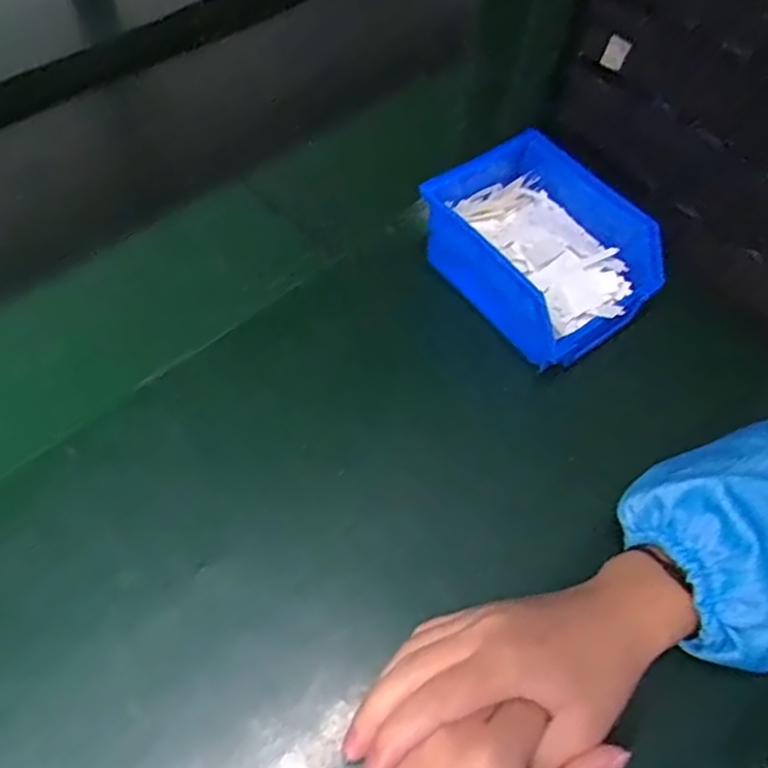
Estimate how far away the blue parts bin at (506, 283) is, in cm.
44.0
